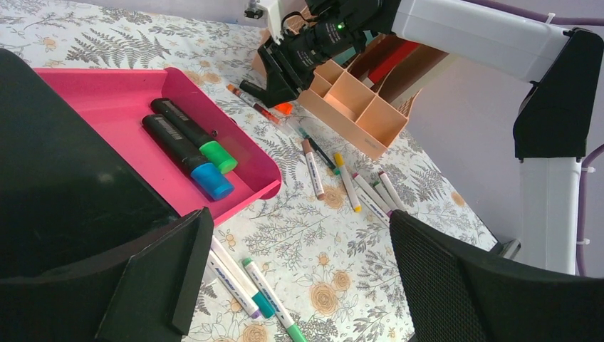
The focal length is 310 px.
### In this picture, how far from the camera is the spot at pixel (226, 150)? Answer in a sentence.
The distance between the camera and the spot at pixel (226, 150) comes out to 12.4 in.

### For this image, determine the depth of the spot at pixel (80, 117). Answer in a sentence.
The spot at pixel (80, 117) lies at roughly 7.2 in from the camera.

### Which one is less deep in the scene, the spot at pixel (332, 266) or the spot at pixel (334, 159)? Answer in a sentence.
The nearer to the camera, of the spot at pixel (332, 266) and the spot at pixel (334, 159), is the spot at pixel (332, 266).

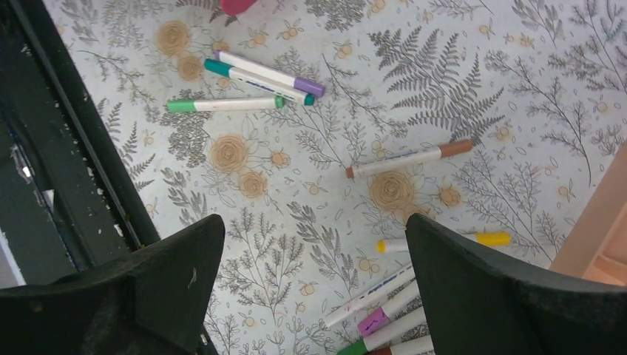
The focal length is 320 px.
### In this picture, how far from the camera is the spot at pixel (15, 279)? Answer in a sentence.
The distance between the camera and the spot at pixel (15, 279) comes out to 13.6 in.

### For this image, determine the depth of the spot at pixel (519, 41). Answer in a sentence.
The spot at pixel (519, 41) lies at roughly 12.5 in from the camera.

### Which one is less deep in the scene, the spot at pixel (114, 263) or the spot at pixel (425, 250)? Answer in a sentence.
The nearer to the camera, of the spot at pixel (114, 263) and the spot at pixel (425, 250), is the spot at pixel (114, 263).

